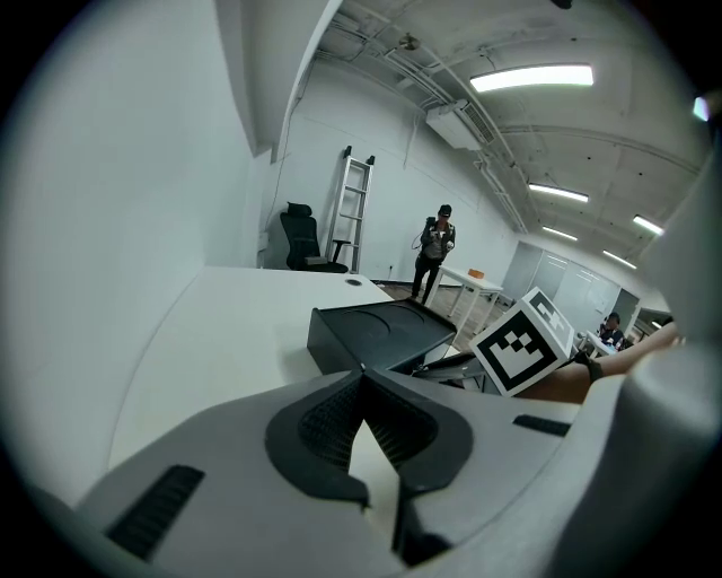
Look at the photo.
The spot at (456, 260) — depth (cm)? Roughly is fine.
The camera is 388cm from the spot at (456, 260).
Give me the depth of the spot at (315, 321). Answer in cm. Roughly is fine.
25cm or so.
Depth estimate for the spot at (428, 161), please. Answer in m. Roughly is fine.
Estimated at 2.55m.
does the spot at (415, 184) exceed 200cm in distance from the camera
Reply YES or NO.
YES
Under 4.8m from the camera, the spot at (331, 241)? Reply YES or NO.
YES
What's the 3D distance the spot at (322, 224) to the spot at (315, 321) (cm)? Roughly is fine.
approx 224cm
